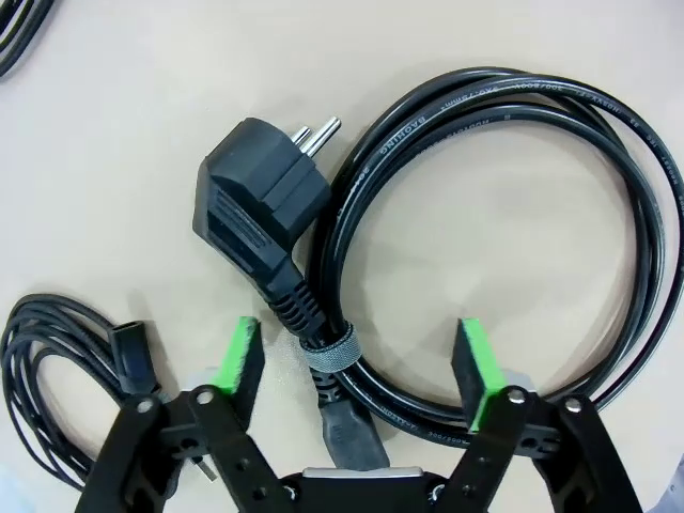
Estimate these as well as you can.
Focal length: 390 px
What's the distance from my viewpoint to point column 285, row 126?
4.9 inches
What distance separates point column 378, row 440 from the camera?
6.0 inches
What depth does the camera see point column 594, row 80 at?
4.2 inches
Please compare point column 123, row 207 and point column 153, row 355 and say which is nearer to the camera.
Point column 123, row 207
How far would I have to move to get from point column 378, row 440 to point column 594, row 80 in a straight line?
6.6 inches
